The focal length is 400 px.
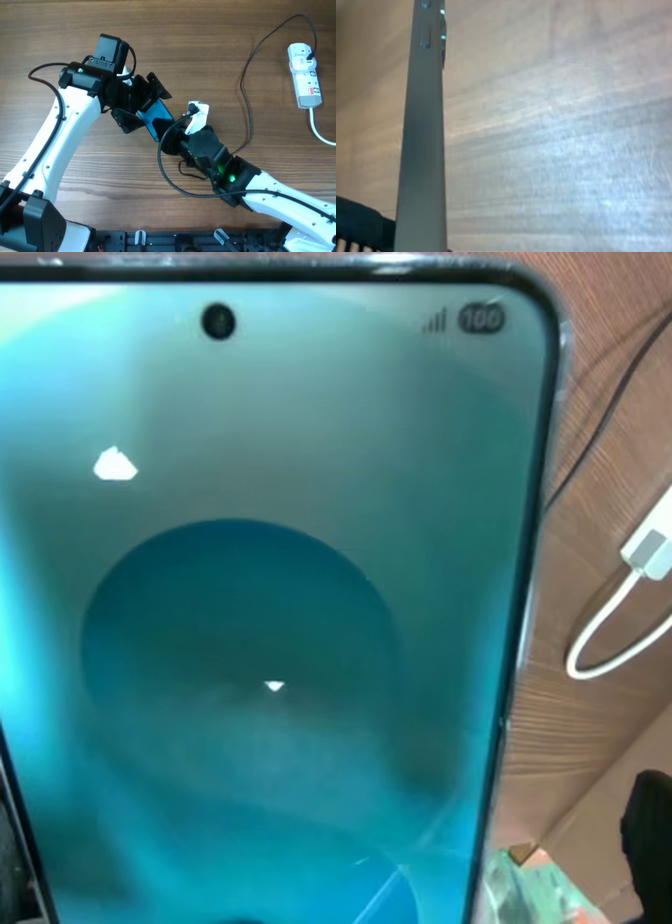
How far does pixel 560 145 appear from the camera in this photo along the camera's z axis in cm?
29.7

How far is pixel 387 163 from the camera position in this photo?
1.560ft

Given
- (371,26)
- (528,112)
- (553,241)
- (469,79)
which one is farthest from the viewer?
(371,26)

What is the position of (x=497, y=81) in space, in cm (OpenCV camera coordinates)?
(-0.7, -4.0, 36.6)

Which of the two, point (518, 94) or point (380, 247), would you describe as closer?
point (380, 247)

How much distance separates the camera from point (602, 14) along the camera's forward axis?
11.89 inches

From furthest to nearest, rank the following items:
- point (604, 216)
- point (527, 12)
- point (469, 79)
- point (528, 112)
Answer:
point (469, 79)
point (527, 12)
point (528, 112)
point (604, 216)

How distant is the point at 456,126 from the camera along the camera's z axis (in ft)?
1.292

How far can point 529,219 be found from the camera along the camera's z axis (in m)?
0.298

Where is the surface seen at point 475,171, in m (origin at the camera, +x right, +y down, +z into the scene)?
(-0.026, 0.040, 0.354)

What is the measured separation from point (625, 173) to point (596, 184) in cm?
2.0

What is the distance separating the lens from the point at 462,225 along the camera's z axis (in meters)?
0.349

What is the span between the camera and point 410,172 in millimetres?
77

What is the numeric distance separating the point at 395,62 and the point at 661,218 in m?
0.399

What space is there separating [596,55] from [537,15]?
0.080m

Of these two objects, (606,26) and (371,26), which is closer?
(606,26)

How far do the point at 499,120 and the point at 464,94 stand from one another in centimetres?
6.4

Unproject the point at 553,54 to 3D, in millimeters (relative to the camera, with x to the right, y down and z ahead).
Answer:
(36, -56, 326)

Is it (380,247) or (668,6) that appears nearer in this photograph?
(380,247)

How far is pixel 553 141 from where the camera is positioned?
303 millimetres

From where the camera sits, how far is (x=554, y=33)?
0.331 m

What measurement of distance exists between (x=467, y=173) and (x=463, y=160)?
1.6 centimetres

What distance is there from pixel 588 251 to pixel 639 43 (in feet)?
0.440
